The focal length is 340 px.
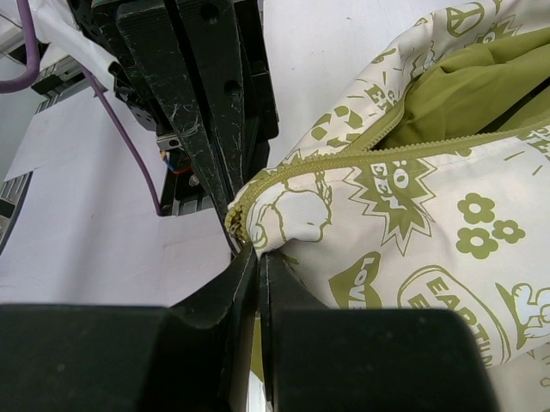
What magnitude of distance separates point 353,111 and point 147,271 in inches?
13.14

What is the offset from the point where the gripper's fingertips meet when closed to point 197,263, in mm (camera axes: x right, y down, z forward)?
(-84, 43, 239)

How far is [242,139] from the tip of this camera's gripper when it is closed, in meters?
0.056

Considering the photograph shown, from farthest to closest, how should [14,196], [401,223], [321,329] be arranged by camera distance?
1. [14,196]
2. [401,223]
3. [321,329]

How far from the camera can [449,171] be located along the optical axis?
17.5cm

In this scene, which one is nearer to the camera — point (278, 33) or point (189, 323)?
point (189, 323)

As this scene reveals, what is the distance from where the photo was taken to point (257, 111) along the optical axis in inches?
7.66

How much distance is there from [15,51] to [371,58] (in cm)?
121.9

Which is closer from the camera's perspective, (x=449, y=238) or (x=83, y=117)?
(x=449, y=238)

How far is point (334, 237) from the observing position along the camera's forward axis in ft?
0.459

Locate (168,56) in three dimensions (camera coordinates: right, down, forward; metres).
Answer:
(-0.047, -0.068, 0.146)

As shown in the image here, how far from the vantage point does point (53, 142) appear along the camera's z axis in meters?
0.736

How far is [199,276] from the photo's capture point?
0.378 m

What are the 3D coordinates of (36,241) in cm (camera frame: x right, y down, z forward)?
(-41.5, 5.3, 57.8)

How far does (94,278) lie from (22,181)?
0.419m

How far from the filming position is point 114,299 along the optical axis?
424 mm

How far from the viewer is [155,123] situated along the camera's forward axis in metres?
0.388

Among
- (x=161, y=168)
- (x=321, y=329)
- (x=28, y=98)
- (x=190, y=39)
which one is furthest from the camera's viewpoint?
(x=28, y=98)

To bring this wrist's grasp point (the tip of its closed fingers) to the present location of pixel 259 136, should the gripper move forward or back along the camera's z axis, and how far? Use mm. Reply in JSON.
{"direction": "forward", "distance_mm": 59}

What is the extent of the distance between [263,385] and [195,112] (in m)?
0.129

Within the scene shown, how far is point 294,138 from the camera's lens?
40.7cm

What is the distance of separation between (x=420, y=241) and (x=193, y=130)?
125mm

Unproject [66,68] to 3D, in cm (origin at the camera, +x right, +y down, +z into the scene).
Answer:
(-53.0, -36.4, 84.4)

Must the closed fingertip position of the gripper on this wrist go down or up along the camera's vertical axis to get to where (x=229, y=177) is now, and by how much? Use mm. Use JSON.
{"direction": "up", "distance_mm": 33}

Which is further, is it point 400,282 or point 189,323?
point 400,282

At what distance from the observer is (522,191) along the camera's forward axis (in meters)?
0.166
